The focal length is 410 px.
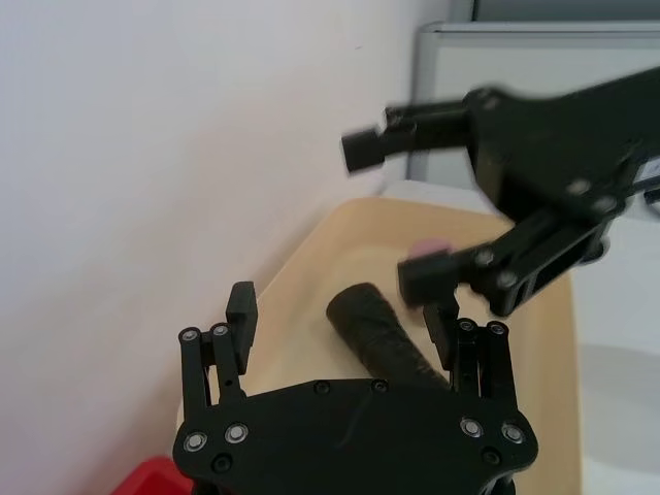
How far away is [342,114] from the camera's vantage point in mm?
519

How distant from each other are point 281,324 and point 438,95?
59.3cm

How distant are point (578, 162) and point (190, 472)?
143mm

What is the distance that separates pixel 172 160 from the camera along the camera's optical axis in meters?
0.278

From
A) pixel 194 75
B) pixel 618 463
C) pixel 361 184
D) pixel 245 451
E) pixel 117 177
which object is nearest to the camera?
pixel 245 451

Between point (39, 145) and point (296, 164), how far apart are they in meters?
0.268

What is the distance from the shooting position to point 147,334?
288 mm

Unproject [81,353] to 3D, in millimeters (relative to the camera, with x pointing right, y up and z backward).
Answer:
(-149, -63, -241)

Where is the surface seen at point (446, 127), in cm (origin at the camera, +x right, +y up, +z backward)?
(4.8, 5.0, -16.7)

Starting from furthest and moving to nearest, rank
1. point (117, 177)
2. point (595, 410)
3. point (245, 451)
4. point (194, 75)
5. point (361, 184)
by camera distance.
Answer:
point (361, 184), point (595, 410), point (194, 75), point (117, 177), point (245, 451)

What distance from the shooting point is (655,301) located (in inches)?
18.22

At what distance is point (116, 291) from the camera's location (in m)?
0.255

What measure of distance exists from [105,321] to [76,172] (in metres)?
0.094

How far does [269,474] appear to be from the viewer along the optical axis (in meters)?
0.088

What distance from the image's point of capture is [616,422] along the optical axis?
340mm

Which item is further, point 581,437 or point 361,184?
point 361,184

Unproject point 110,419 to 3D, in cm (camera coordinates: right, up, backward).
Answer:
(-14.7, -11.5, -27.1)

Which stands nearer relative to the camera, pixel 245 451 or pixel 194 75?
pixel 245 451

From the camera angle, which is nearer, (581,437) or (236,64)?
(581,437)

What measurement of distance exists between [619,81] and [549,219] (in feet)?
0.263

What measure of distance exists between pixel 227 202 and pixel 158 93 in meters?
0.108

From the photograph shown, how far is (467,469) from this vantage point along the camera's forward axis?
3.45 inches

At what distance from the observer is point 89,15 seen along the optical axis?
0.206m
